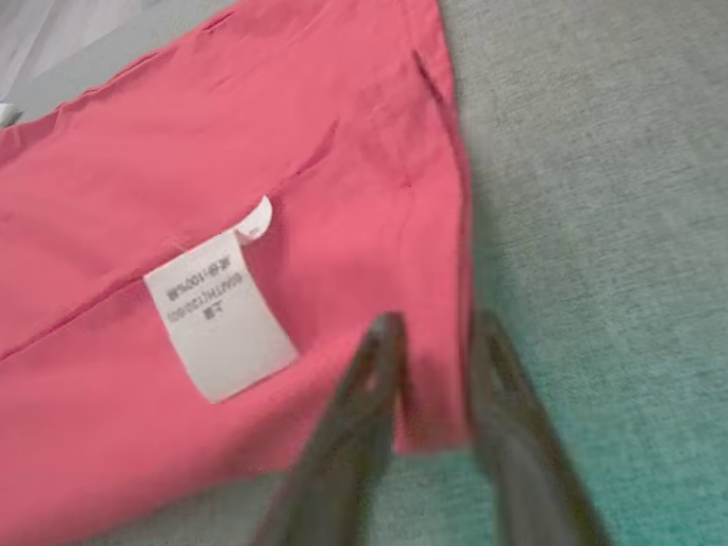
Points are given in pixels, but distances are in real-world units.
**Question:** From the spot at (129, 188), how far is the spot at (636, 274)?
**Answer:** 0.190 metres

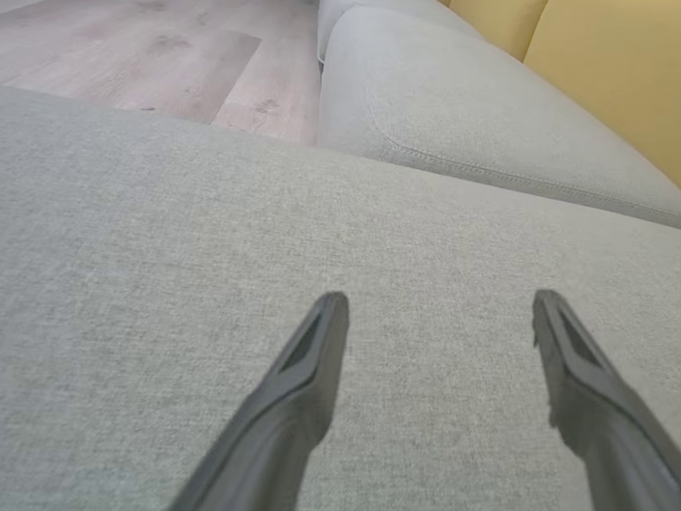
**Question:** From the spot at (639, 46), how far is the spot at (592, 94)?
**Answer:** 0.158 metres

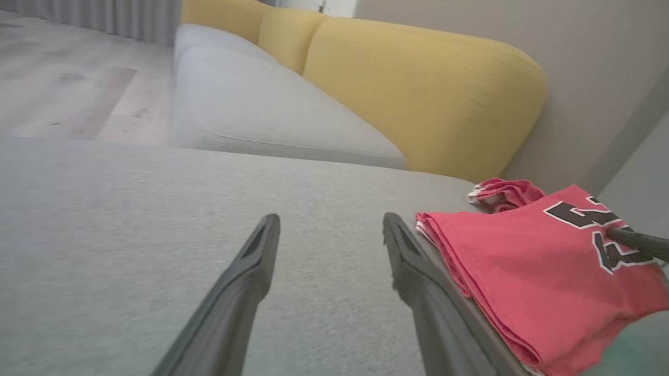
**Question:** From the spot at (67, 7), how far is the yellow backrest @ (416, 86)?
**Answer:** 3.496 metres

